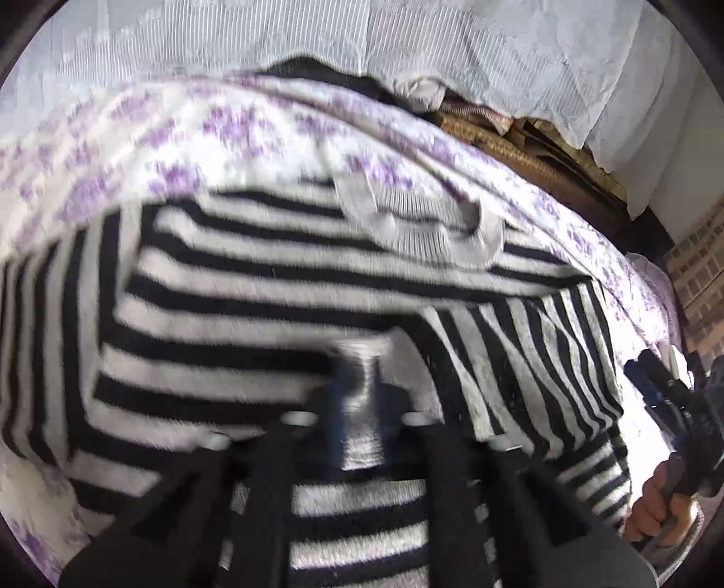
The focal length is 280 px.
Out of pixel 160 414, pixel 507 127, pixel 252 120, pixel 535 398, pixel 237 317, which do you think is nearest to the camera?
pixel 160 414

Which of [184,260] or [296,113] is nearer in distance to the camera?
[184,260]

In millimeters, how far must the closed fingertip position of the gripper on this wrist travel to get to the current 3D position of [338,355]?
13

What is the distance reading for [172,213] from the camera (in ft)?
0.428

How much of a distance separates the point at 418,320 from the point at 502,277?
0.344ft

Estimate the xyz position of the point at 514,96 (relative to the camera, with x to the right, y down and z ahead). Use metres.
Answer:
(0.276, -0.358, 0.339)

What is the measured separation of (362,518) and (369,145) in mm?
298

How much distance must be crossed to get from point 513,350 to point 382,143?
0.236m

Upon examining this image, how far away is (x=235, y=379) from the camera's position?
0.383 feet

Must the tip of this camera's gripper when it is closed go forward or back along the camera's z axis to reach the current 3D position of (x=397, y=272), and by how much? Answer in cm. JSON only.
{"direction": "forward", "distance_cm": 5.3}

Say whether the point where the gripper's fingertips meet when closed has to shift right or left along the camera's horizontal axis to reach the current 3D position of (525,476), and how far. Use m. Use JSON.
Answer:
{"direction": "right", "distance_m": 0.048}

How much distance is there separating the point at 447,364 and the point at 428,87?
0.463 meters

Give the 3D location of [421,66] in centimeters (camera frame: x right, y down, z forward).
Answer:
(10.3, -38.1, 33.4)

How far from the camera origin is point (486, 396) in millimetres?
151

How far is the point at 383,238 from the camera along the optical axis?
197mm

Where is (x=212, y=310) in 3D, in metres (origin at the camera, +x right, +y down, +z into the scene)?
(-0.074, 0.006, 0.129)

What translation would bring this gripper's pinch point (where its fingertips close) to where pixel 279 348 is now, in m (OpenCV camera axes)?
(-0.038, -0.010, 0.001)

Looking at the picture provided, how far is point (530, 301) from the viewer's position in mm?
201

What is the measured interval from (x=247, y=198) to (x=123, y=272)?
9.9 centimetres

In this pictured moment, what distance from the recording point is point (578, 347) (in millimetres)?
188

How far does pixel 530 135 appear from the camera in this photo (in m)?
0.418

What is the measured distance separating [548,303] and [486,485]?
198 mm

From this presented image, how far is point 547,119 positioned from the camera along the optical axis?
350 mm

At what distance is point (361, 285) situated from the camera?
167mm

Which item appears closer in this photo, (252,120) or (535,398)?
(535,398)

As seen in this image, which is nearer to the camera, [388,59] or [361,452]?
[361,452]

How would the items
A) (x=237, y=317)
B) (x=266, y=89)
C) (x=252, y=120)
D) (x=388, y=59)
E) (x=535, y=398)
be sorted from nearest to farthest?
(x=237, y=317) → (x=535, y=398) → (x=252, y=120) → (x=266, y=89) → (x=388, y=59)
